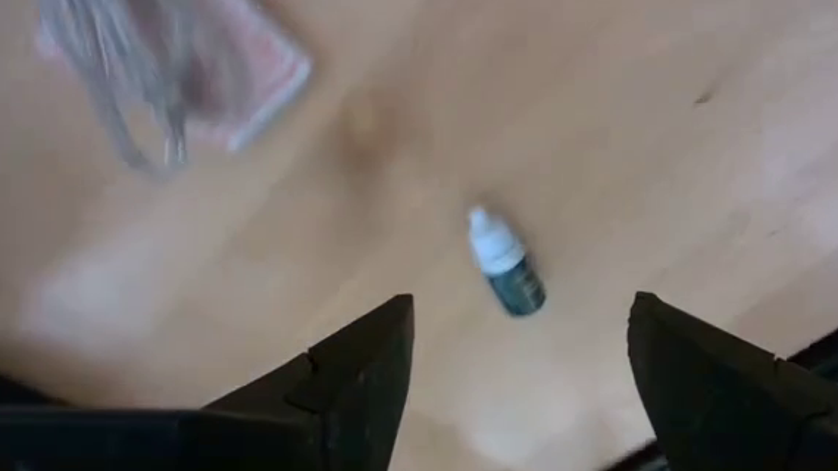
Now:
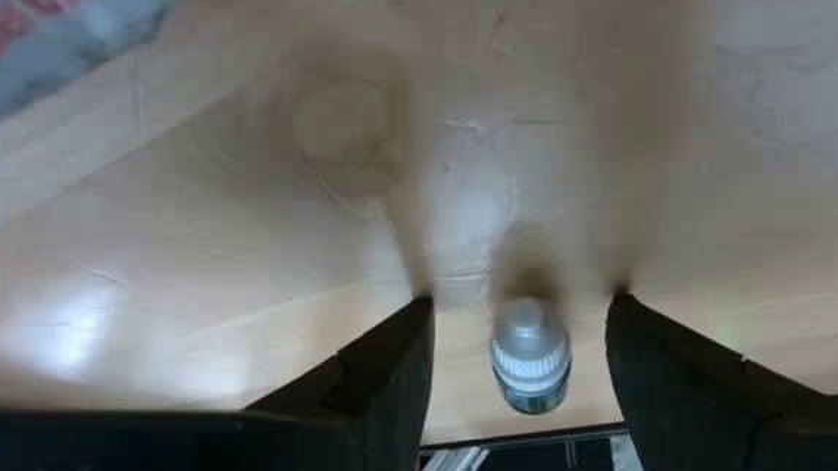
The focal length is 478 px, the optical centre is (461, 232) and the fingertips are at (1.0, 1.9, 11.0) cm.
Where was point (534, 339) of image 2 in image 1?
[478, 220]
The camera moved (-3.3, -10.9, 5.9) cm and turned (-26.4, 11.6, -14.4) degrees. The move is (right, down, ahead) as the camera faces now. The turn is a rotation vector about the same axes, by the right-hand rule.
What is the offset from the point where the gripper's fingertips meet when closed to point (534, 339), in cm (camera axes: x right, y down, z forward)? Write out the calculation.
Match in image 1: (478, 220)
Lens distortion: small
With the camera's turn undone = (478, 220) rotated by (26.4, -11.6, 14.4) degrees = (409, -28)
Disparity in y = -28 − 339 = -367 px
Pixels from centre = -28 − 232 = -260 px
Depth = (focal length × move down − pixels from centre × move ahead) / disparity = (478 × (-10.9) − (-260) × 5.9) / (-367) = (-5210.2 − (-1534)) / (-367) = -3676.2 / (-367) = 10.0 cm
Right of the camera = (x − centre x) × depth / focal length = (534 − 461) × 10.0 / 478 = 1.5 cm
Down from the camera = (y − centre y) × depth / focal length = (339 − 232) × 10.0 / 478 = 2.2 cm
Offset = (right, down, depth) − fingertips = (1.5, 2.2, 10.0) − (1.0, 1.9, 11.0) = (0.5, 0.3, -1.0) cm
Would closing now pinch that exact spot? yes
